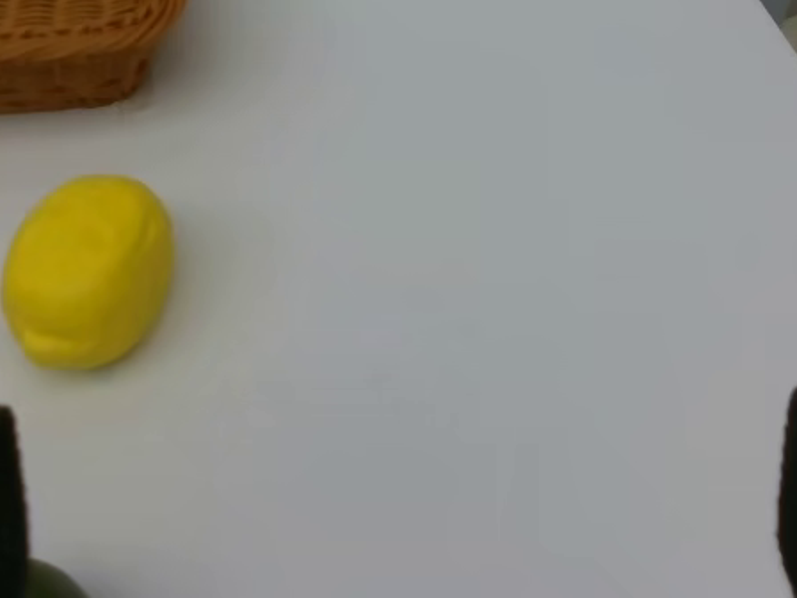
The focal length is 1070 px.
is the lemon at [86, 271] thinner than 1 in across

no

